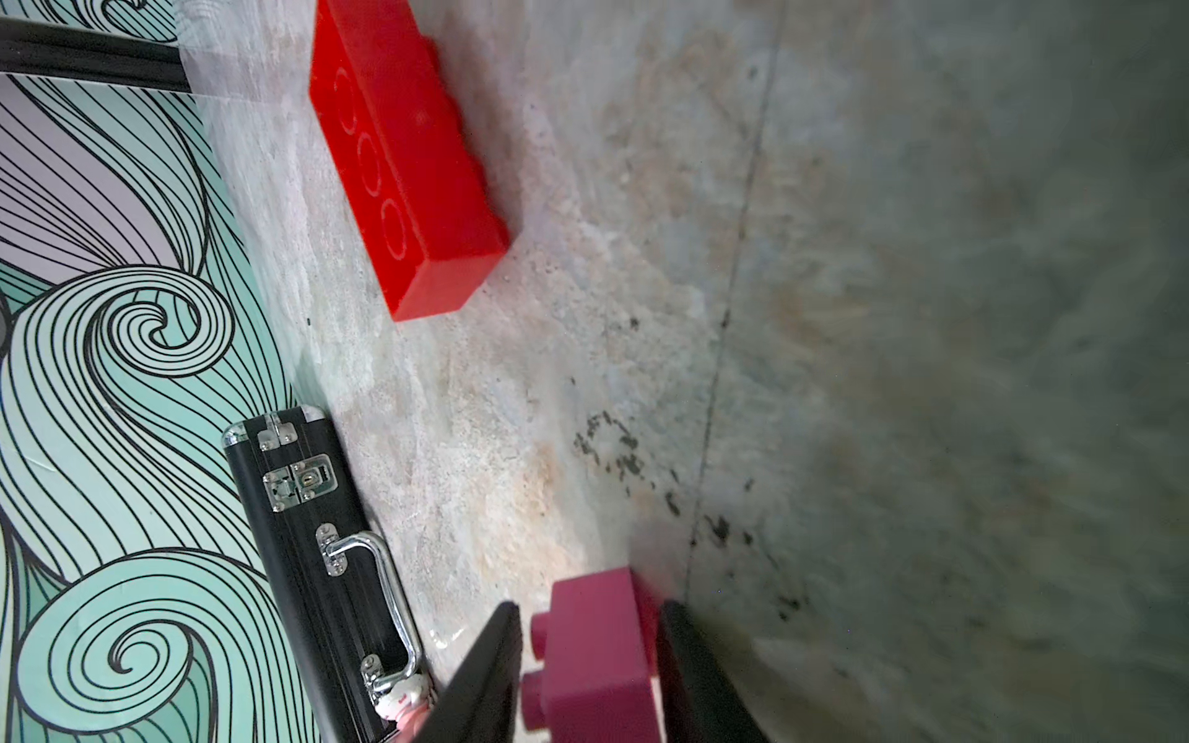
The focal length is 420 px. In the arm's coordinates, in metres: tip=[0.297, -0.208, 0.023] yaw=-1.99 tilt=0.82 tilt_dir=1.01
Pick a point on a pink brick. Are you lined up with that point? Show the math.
Pink brick: pixel (591, 649)
Where the gripper would land, going straight down: (587, 615)
Gap right in the picture ≈ 0.012 m
Gap up in the picture ≈ 0.010 m (measured in the arm's xy plane; from this camera angle, the point appears below the landing spot)
Picture right, in the arm's axes = (cos(yaw), sin(yaw)) = (cos(-1.99), sin(-1.99)) = (-0.407, -0.913)
Picture up, in the arm's axes = (-sin(yaw), cos(yaw)) = (0.913, -0.407)
Move = gap right × picture right + gap up × picture up = 0.012 × (-0.407, -0.913) + 0.010 × (0.913, -0.407) = (0.004, -0.015) m
Target = tip + move = (0.297, -0.208) + (0.004, -0.015) = (0.301, -0.223) m
Length of the move = √(0.004² + (-0.015)²) = 0.016 m
Lined up (within 0.02 m)? 0.016 < 0.02, so yes
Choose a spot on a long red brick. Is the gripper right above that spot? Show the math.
Long red brick: pixel (411, 161)
Where the gripper would land, going straight down: (587, 615)
Gap right in the picture ≈ -0.047 m
Gap up in the picture ≈ 0.090 m
Picture right, in the arm's axes = (cos(yaw), sin(yaw)) = (cos(-1.99), sin(-1.99)) = (-0.407, -0.913)
Picture up, in the arm's axes = (-sin(yaw), cos(yaw)) = (0.913, -0.407)
Move = gap right × picture right + gap up × picture up = -0.047 × (-0.407, -0.913) + 0.090 × (0.913, -0.407) = (0.101, 0.006) m
Target = tip + move = (0.297, -0.208) + (0.101, 0.006) = (0.398, -0.202) m
Length of the move = √(0.101² + 0.006²) = 0.101 m
Lined up (within 0.02 m)? 0.101 ≥ 0.02, so no
